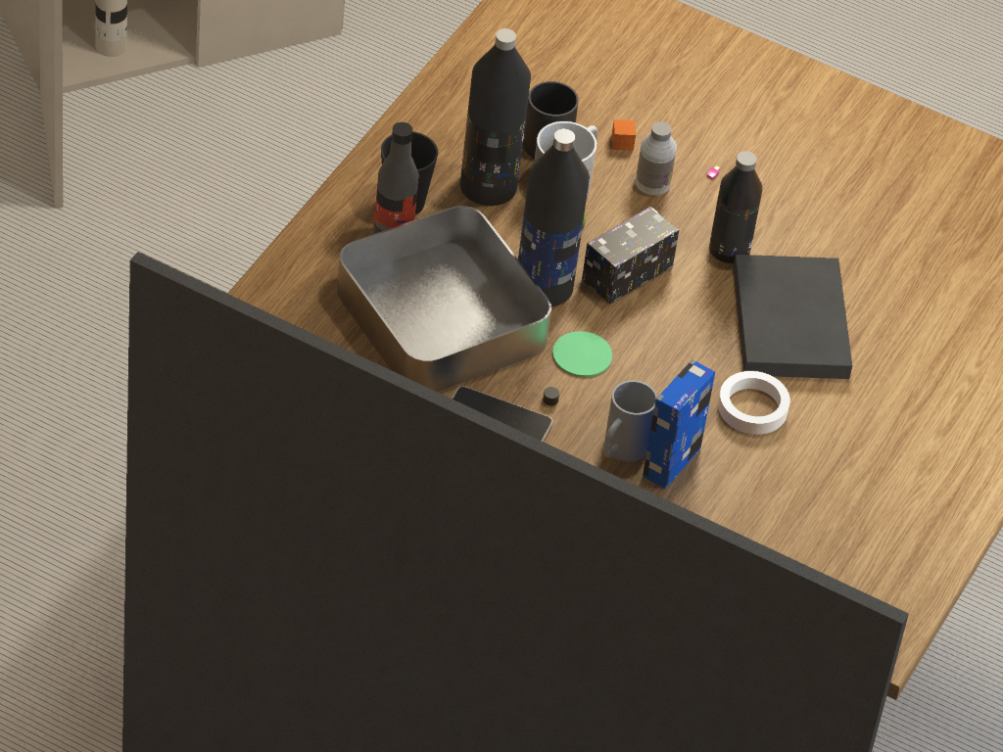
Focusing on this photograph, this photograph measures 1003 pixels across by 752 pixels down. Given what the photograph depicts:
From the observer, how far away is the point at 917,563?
16.954 feet

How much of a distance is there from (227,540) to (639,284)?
2.382ft

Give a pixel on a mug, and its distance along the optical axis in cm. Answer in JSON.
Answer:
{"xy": [630, 421], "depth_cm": 518.6}

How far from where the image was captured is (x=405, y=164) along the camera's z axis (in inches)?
211.45

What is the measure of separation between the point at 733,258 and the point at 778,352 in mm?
213

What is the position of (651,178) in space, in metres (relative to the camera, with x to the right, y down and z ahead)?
(0.230, -0.302, 5.595)

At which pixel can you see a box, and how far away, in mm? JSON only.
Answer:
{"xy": [791, 316], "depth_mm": 5430}

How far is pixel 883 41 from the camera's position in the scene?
7.258 m

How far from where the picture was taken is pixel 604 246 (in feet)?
17.801

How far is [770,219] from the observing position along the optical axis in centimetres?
560.7

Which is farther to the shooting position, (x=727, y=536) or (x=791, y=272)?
(x=791, y=272)

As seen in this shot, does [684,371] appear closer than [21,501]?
Yes

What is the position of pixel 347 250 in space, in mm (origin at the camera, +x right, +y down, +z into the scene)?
(-228, -186, 5396)

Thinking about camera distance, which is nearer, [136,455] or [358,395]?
[358,395]

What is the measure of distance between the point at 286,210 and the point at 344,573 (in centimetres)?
165.6

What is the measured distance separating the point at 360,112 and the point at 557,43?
1214 millimetres

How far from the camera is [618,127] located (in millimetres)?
5667

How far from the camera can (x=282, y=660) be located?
5485 millimetres

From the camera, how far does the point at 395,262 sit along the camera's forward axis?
547.2cm
